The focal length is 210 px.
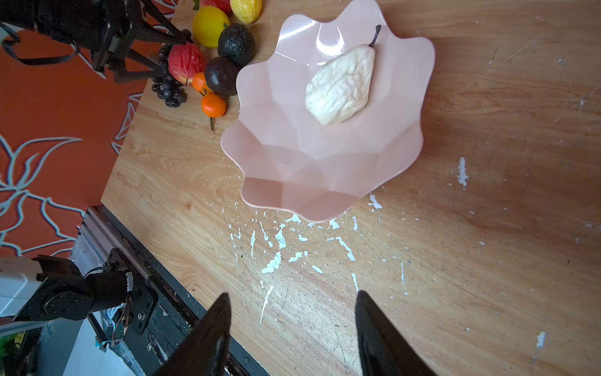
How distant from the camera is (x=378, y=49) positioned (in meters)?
0.243

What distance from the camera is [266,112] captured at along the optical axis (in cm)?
32.0

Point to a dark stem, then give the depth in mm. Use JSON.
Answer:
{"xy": [377, 31], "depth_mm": 233}

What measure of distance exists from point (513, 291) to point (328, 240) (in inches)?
6.73

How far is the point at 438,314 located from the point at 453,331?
16mm

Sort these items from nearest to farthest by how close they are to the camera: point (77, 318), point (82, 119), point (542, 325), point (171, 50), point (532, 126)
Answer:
point (542, 325) → point (532, 126) → point (77, 318) → point (171, 50) → point (82, 119)

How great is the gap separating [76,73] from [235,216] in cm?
55.3

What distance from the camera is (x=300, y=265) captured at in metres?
0.277

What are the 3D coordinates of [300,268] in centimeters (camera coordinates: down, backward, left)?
(10.7, -27.6, -0.9)

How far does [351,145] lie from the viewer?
0.270 metres

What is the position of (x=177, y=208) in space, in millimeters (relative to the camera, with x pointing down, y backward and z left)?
(51, -414, 227)

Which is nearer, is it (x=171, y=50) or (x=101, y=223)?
(x=171, y=50)

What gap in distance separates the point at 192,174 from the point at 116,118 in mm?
386

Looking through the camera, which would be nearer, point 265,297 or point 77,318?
point 265,297

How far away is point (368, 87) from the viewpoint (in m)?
0.240

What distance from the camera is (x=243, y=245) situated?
1.066 ft

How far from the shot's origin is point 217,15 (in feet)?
1.331

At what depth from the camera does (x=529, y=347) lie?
0.173 m
